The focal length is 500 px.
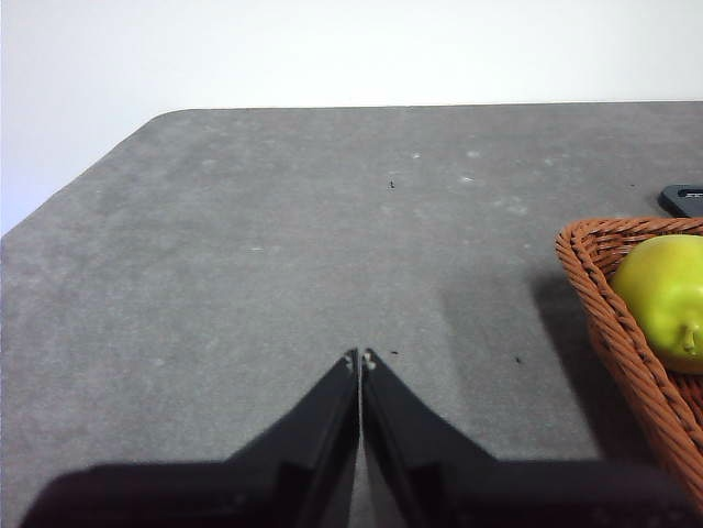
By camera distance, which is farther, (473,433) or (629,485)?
(473,433)

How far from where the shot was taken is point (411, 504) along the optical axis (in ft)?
0.239

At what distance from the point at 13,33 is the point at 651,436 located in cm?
85.4

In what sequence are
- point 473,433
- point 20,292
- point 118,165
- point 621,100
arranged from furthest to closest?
point 621,100
point 118,165
point 20,292
point 473,433

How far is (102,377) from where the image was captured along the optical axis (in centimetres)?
29.6

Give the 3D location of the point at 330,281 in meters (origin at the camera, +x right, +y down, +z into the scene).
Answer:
(-0.022, 0.012, 0.372)

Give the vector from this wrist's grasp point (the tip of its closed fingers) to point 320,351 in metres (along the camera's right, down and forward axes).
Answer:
(-0.025, 0.027, 0.176)

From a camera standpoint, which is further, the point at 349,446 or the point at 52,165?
the point at 52,165

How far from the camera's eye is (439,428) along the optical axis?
89mm

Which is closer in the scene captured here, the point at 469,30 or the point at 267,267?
the point at 267,267

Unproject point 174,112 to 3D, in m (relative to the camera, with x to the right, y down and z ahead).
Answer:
(-0.275, -0.225, 0.743)

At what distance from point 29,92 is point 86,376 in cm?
61.7

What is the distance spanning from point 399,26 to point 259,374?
21.74 inches

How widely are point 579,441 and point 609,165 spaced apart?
378 millimetres

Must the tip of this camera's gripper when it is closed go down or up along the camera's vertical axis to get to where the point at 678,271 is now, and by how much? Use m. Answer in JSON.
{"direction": "up", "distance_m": 0.024}

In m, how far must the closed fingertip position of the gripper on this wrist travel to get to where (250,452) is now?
0.054

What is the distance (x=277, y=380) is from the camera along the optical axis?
290 millimetres

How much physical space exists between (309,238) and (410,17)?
0.408 metres

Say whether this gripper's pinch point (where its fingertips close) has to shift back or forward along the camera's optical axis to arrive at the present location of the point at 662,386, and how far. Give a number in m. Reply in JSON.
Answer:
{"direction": "forward", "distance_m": 0.063}

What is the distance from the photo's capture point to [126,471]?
0.183 ft

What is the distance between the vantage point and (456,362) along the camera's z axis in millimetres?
298

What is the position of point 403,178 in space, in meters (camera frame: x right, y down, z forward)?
(0.046, -0.090, 0.522)

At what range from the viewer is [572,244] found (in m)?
0.292

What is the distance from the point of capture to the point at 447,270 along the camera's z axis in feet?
1.242

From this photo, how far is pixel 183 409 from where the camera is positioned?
10.80 inches

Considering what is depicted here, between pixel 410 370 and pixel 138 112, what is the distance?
0.638 meters

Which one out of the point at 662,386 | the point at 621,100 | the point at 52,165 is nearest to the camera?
the point at 662,386
